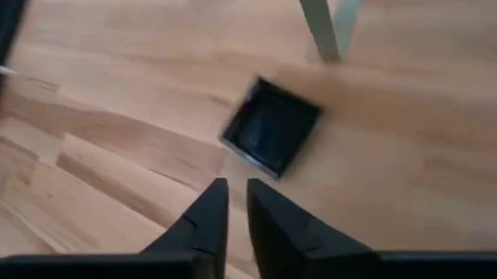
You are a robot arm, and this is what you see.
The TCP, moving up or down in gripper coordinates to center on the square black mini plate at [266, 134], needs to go 2.3 cm down.
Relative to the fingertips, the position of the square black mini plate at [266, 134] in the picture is higher.
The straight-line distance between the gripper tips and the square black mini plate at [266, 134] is 13.0 cm.
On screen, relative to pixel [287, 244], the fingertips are higher.
